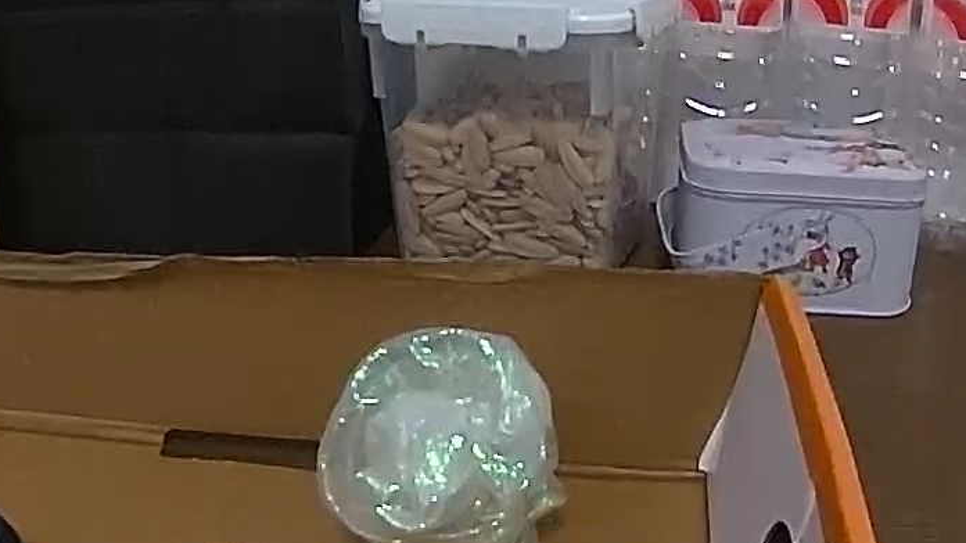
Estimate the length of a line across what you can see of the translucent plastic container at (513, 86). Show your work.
True size ≈ 11.8 cm
Edge pixels: (383, 110), (659, 120)
Size in the image = sqrt((659 - 383)^2 + (120 - 110)^2) = 276 px
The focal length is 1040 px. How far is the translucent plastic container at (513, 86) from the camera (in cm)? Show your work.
Depth = focal length * true size / size in the image = 1040 * 11.8 / 276 = 44.5 cm
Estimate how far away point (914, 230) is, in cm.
40.1
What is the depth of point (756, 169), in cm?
40.3
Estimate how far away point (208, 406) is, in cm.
33.5
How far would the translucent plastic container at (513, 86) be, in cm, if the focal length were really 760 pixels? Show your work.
Depth = focal length * true size / size in the image = 760 * 11.8 / 276 = 32.5 cm
